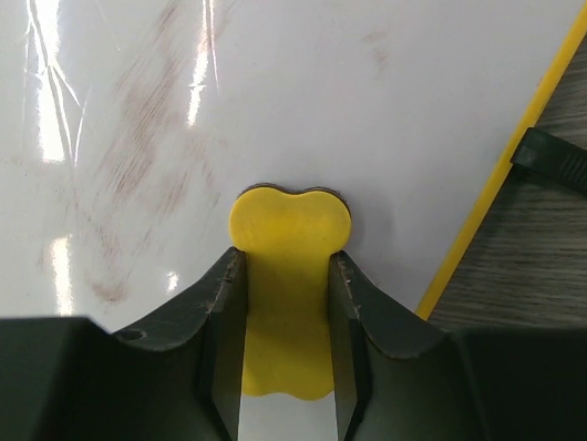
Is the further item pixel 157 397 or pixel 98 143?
pixel 98 143

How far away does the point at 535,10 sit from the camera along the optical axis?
0.450 feet

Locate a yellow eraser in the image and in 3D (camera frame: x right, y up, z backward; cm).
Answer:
[286,250], at (-0.2, -0.9, -13.1)

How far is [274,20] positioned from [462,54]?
0.204ft

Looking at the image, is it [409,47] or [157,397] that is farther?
[409,47]

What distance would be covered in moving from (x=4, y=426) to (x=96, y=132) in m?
0.126

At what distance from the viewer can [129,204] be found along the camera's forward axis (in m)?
0.146

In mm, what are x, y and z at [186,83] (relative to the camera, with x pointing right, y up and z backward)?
(-35, 44, -139)

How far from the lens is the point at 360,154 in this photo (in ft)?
0.474

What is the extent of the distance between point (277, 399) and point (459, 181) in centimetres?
10.5

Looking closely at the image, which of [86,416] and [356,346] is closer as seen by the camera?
[86,416]

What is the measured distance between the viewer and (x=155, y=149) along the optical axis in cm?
14.3

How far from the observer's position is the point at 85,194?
14.5cm

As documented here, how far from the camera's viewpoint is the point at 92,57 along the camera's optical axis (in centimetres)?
13.7

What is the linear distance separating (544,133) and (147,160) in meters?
0.132

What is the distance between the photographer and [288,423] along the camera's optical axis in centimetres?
17.0

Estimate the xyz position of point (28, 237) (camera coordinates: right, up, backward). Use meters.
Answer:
(-0.090, -0.006, -0.147)

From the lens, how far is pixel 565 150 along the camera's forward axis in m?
0.140

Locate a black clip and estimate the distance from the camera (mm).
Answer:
[567,163], 140 mm
